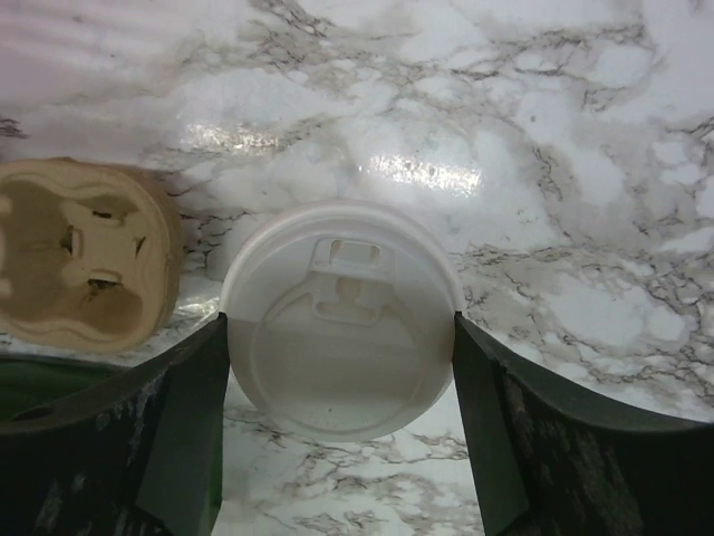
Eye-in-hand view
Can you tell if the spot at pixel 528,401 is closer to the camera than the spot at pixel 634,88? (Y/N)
Y
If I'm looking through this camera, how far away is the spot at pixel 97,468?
7.0 centimeters
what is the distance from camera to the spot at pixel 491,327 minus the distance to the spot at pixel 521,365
22.0 centimeters
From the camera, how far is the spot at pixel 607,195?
30.1 centimeters
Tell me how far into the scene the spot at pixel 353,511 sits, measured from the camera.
35.4 centimeters
